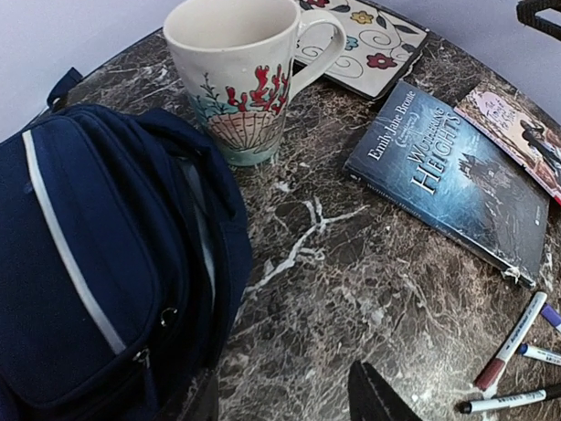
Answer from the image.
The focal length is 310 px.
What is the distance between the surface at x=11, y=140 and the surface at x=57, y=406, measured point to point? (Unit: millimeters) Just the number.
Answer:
241
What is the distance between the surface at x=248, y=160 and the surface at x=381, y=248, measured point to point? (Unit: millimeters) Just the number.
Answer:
140
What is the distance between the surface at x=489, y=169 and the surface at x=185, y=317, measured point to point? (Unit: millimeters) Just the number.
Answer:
308
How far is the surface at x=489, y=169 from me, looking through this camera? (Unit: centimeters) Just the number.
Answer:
26.9
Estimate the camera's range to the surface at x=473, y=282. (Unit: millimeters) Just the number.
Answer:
242
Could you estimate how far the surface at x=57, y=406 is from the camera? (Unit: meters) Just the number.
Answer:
0.142
